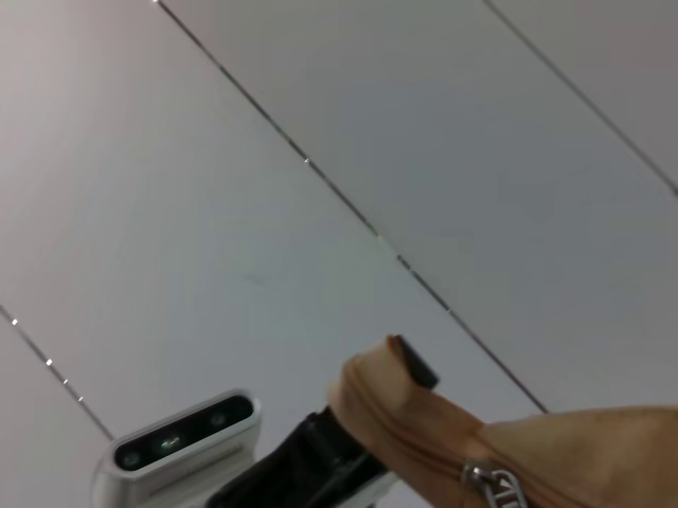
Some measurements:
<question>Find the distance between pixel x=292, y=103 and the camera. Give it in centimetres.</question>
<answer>About 78.2 cm from the camera.</answer>
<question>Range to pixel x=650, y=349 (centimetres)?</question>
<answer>Maybe 60.8 cm.</answer>
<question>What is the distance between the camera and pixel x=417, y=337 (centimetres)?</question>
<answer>Roughly 80.1 cm from the viewpoint.</answer>
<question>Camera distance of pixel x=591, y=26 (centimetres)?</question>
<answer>I'd say 43.5 cm.</answer>
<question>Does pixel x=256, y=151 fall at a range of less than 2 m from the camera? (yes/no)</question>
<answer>Yes</answer>
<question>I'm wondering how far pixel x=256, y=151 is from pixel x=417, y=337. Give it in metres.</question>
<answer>Looks like 0.315 m.</answer>
